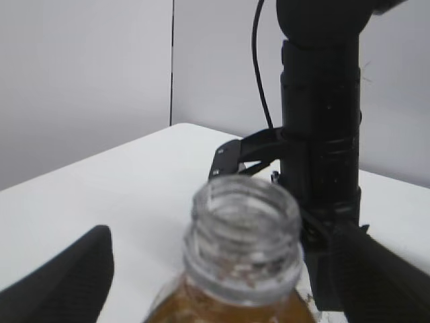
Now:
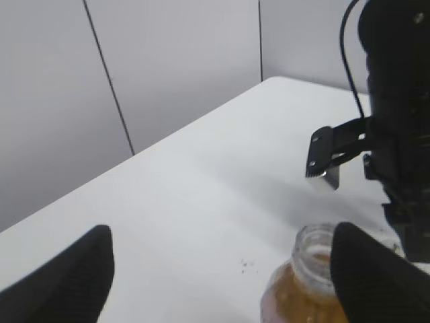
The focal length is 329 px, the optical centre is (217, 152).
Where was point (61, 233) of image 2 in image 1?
out of view
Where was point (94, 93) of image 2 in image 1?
out of view
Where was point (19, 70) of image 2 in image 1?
out of view
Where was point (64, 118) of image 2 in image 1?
out of view
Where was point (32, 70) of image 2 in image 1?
out of view
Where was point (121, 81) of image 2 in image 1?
out of view
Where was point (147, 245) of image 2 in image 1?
out of view
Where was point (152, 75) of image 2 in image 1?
out of view
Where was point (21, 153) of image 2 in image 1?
out of view
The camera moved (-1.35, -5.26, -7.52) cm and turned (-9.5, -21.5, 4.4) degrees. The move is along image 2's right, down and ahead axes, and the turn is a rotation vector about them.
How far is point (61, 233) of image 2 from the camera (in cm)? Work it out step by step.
Same point in image 1: out of view, so can't triangulate
Depth by eye ≈ 42.7 cm
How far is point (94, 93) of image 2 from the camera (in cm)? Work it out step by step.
Same point in image 1: out of view, so can't triangulate
Depth by eye ≈ 54.8 cm
